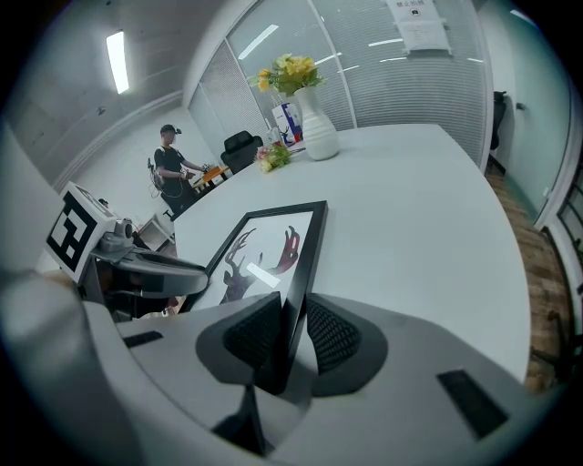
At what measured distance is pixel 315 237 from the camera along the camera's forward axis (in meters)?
0.15

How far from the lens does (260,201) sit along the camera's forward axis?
1.017ft

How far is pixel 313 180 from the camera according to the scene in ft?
0.94

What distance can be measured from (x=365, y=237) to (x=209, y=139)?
3940 mm

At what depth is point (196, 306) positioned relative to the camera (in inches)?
5.29

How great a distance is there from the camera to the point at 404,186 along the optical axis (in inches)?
6.70

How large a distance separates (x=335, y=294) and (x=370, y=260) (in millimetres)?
46

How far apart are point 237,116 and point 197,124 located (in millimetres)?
1968

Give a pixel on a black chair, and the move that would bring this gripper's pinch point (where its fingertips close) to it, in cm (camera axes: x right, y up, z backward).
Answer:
(240, 144), offset (-61.4, 103.9, -128.2)

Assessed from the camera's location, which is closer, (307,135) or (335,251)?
(335,251)

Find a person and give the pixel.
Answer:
(169, 173)

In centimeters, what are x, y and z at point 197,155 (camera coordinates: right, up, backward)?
(-249.9, 191.8, -287.9)

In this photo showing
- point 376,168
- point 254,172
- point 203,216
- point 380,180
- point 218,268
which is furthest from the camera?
point 254,172

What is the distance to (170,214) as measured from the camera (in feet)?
8.53

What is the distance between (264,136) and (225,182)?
1.45 m

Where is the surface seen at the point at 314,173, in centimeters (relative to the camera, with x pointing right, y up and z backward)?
(5.1, 13.5, -31.7)

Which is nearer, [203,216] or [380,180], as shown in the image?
[380,180]

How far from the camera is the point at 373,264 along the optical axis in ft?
0.37

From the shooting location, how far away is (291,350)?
91 millimetres
